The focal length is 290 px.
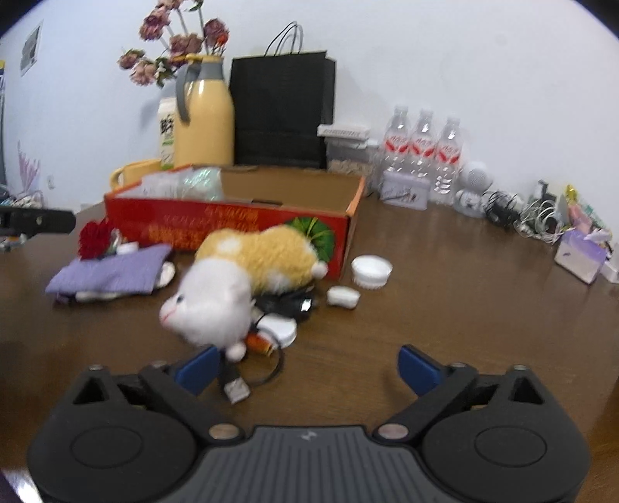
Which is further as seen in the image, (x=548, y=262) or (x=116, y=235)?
(x=548, y=262)

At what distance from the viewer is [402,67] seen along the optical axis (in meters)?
0.530

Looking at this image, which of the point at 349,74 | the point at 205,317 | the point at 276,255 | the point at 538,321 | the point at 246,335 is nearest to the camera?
the point at 205,317

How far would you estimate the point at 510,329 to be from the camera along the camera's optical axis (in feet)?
0.774

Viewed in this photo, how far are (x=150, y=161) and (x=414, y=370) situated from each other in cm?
69.6

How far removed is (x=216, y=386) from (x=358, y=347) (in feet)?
0.353

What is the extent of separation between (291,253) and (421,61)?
644 millimetres

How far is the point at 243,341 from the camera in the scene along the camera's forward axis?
190mm

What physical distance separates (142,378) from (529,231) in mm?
742

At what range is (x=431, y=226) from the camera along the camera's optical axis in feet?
1.565

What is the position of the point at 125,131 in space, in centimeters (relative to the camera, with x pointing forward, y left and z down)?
(81.3, 69.8, -55.5)

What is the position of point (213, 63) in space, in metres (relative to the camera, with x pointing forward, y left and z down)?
(0.453, 0.204, -0.451)

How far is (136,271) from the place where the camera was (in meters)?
0.250

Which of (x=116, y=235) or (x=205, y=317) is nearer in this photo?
(x=205, y=317)

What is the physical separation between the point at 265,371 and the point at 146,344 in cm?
9.8

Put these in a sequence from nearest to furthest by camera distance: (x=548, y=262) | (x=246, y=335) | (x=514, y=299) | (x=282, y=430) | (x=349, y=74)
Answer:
(x=282, y=430) < (x=246, y=335) < (x=514, y=299) < (x=548, y=262) < (x=349, y=74)

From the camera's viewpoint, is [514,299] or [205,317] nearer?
[205,317]

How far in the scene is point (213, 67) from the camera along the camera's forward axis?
0.459m

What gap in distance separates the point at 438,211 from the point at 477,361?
45.9cm

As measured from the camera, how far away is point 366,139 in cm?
52.6

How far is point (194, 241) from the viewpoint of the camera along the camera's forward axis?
0.304 metres

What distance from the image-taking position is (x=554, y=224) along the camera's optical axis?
49.7 cm

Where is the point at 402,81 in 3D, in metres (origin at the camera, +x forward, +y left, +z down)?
(0.550, -0.221, -0.476)
